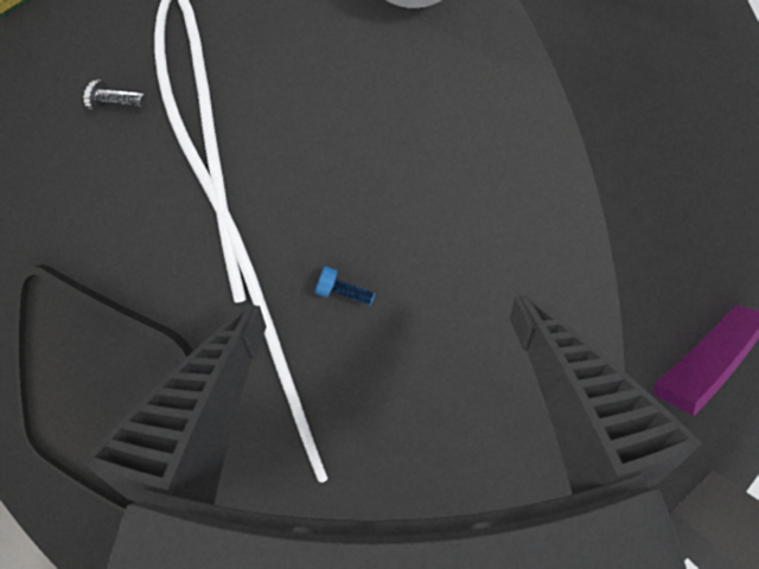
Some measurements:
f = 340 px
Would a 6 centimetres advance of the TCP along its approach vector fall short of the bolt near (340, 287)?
nope
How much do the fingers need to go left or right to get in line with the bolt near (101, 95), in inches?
left: 6.8 inches
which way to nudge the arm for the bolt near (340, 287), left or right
left
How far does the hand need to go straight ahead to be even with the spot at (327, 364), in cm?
2.9 centimetres
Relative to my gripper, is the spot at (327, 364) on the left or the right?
left
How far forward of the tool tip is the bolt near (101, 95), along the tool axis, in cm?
7.4 centimetres
